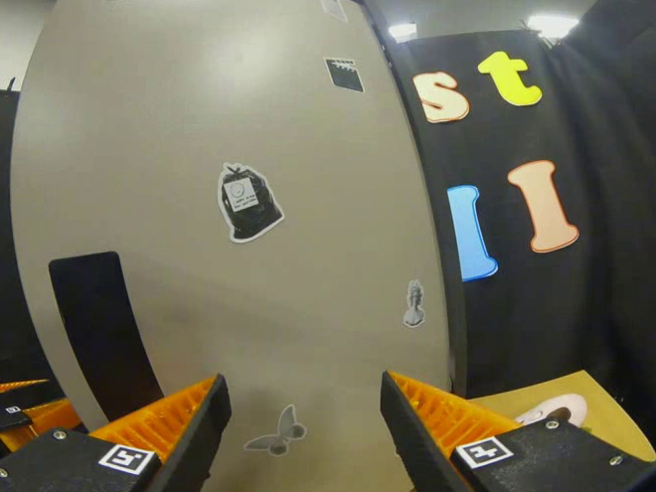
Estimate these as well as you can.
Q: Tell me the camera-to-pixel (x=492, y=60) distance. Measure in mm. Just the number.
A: 867
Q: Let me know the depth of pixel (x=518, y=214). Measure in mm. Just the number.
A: 817
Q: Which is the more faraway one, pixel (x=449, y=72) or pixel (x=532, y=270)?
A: pixel (x=449, y=72)
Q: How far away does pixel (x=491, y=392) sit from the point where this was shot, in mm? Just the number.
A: 789
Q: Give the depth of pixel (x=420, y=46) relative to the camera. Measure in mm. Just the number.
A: 959
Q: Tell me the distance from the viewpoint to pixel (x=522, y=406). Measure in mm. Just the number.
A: 555
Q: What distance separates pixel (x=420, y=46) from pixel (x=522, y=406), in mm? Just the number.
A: 1349
